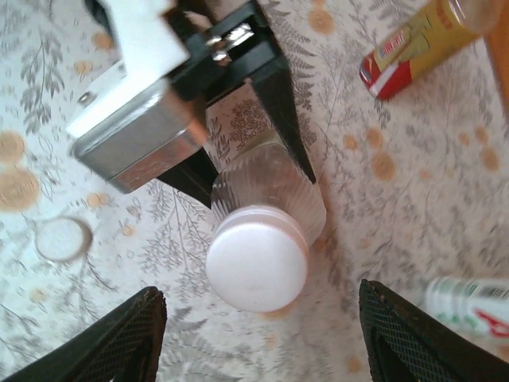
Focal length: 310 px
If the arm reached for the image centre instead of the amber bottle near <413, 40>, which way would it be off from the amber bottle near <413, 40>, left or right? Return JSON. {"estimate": "left"}
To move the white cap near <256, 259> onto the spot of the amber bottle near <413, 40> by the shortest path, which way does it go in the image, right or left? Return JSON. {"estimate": "right"}
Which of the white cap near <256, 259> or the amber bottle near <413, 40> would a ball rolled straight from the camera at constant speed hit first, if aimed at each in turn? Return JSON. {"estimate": "the white cap"}
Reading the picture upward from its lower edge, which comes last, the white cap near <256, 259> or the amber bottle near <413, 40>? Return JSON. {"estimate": "the amber bottle"}
